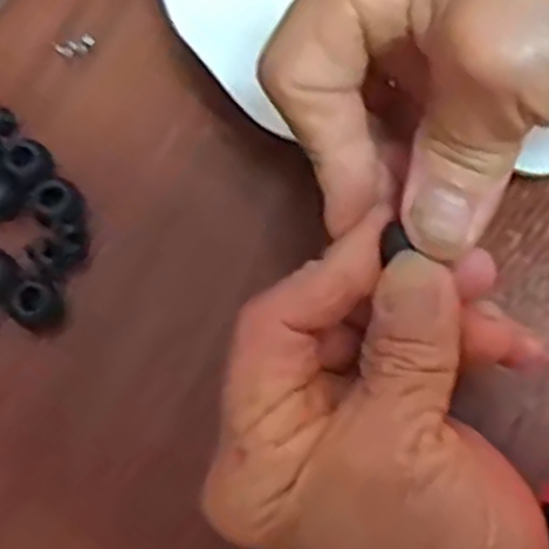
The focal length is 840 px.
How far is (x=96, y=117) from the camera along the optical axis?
292 millimetres

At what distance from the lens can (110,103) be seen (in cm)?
29.3

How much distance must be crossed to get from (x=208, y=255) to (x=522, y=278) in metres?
0.103

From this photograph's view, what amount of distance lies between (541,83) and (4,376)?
0.601ft

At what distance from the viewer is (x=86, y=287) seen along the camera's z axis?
0.894 ft

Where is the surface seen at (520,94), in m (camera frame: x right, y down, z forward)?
(0.051, -0.038, 0.174)

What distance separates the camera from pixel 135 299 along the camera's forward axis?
0.271 m

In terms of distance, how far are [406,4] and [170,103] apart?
0.417ft

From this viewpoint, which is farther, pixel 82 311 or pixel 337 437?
pixel 82 311

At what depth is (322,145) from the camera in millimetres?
200

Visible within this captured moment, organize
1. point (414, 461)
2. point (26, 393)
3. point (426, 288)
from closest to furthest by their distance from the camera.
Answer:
point (414, 461)
point (426, 288)
point (26, 393)

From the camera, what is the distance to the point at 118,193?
11.20 inches

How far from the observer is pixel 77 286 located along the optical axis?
0.896 feet

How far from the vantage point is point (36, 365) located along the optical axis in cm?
26.7

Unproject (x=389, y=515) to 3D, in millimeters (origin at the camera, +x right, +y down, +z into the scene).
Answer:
(26, 54, 185)

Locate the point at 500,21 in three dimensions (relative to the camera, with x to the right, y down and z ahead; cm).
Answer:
(4.6, -5.2, 17.2)

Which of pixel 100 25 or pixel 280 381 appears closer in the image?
pixel 280 381

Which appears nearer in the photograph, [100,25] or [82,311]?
[82,311]

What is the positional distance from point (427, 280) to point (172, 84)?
133 millimetres

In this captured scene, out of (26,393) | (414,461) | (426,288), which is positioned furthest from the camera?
(26,393)

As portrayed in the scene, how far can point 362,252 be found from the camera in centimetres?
20.8

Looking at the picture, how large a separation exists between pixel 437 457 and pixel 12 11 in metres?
0.216

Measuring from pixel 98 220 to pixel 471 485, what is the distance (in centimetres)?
15.2
